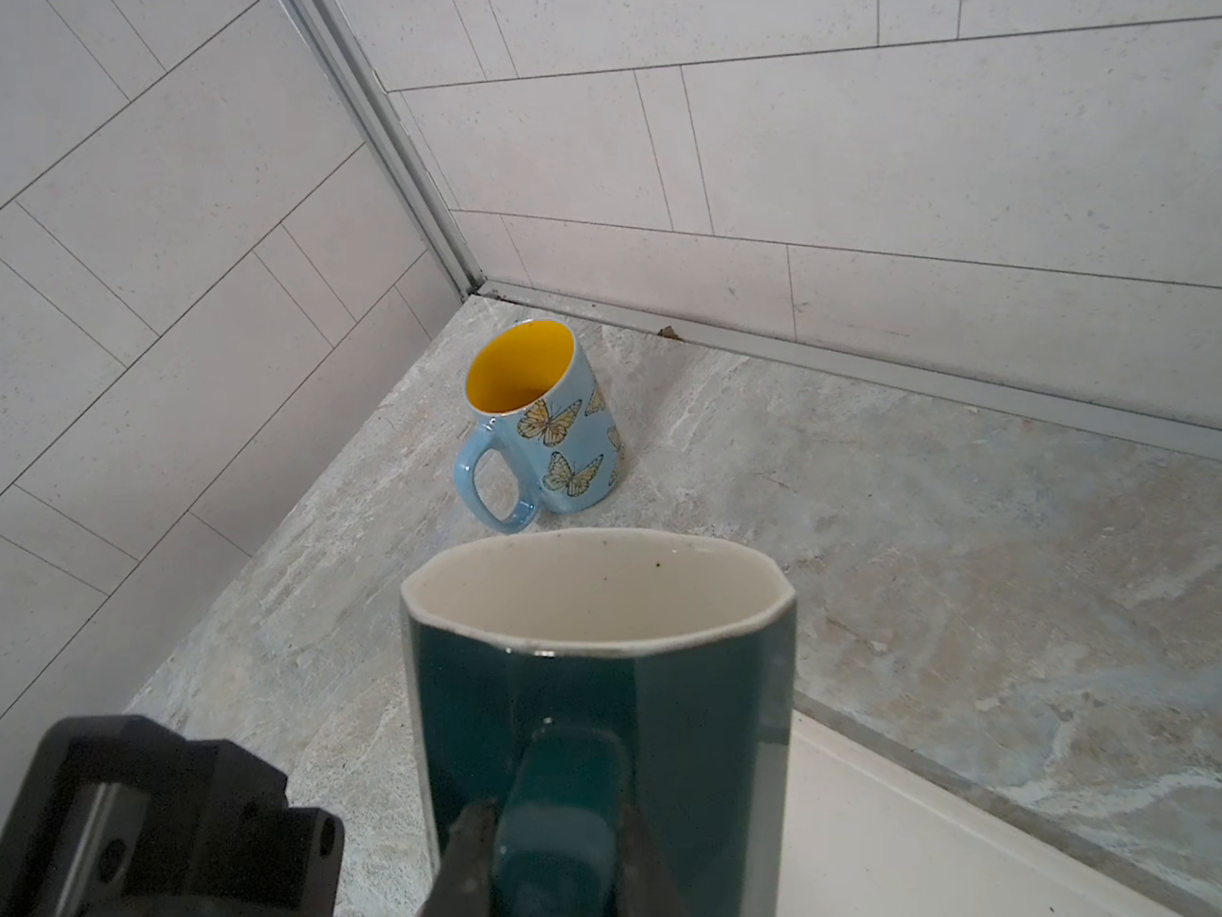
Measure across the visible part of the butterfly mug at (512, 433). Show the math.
True span ~ 10.5 cm
Edges: (458, 457), (602, 394)
Span in pixels = sqrt((602 - 458)**2 + (457 - 394)**2) = 157 px
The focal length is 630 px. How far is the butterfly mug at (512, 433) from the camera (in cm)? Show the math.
Depth = focal length * true span / span in pixels = 630 * 10.5 / 157 = 42.1 cm
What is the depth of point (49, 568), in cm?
55.4
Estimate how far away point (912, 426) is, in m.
0.421
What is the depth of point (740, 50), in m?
0.380
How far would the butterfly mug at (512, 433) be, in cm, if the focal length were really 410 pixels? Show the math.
Depth = focal length * true span / span in pixels = 410 * 10.5 / 157 = 27.4 cm
